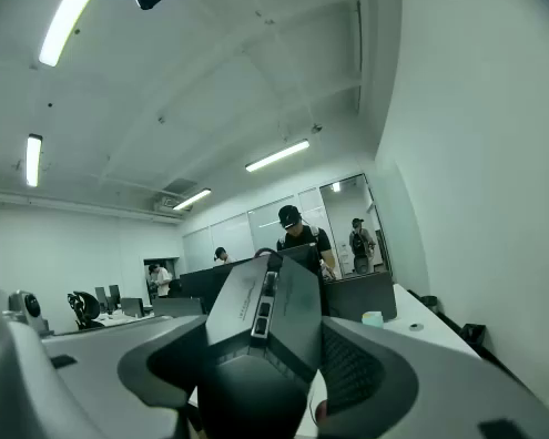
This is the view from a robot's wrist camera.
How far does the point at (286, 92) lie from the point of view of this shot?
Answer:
About 235.6 cm
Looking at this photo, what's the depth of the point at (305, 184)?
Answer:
About 328.7 cm
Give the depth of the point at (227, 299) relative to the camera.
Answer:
About 9.7 cm
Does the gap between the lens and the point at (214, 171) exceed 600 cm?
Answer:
Nope
